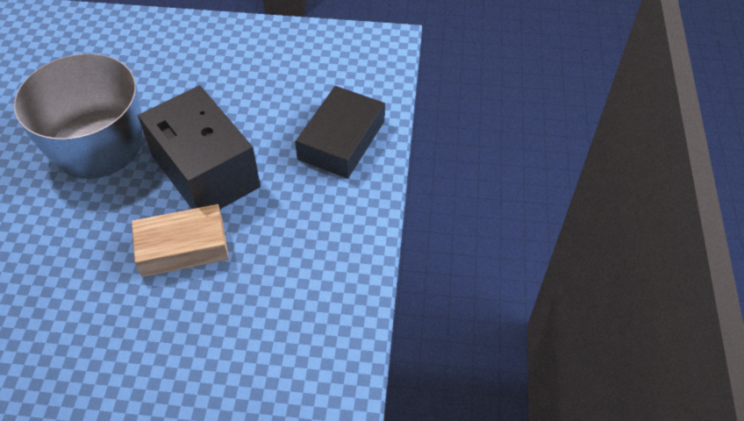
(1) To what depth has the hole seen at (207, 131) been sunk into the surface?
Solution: 0.7 centimeters
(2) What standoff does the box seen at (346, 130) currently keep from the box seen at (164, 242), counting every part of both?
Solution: 11.6 centimeters
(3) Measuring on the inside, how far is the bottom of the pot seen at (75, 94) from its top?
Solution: 8.0 centimeters
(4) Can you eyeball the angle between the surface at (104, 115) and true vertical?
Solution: 89 degrees
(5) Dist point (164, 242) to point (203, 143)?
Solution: 11.3 centimeters
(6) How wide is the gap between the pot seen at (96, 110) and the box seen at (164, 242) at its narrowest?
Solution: 9.0 centimeters
